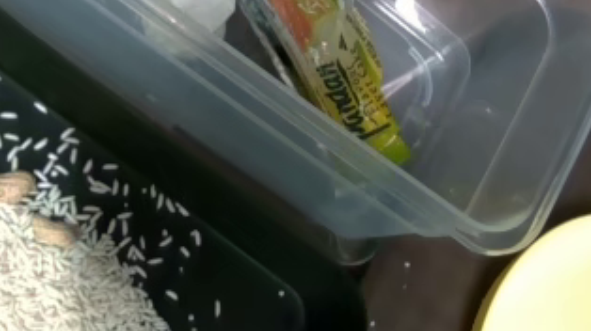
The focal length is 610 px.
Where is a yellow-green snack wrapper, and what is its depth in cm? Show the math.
Pixel: (309, 25)
Edge pixels: (276, 62), (362, 20)
Span in the image = sqrt((362 - 276)^2 + (62 - 20)^2) = 96 px
Actual span ≈ 4.4 cm
Distance from the camera = focal length * actual span / span in the image = 610 * 4.4 / 96 = 28.0 cm
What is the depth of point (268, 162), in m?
0.240
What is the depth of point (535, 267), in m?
0.300
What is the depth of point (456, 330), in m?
0.296
